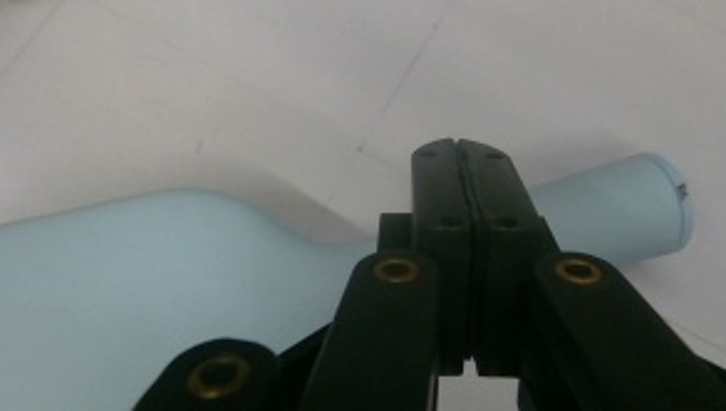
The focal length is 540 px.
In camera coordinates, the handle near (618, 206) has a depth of 144 millimetres.
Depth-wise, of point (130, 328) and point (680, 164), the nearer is point (130, 328).
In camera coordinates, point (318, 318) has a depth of 123 millimetres.
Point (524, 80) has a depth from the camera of 178 millimetres.
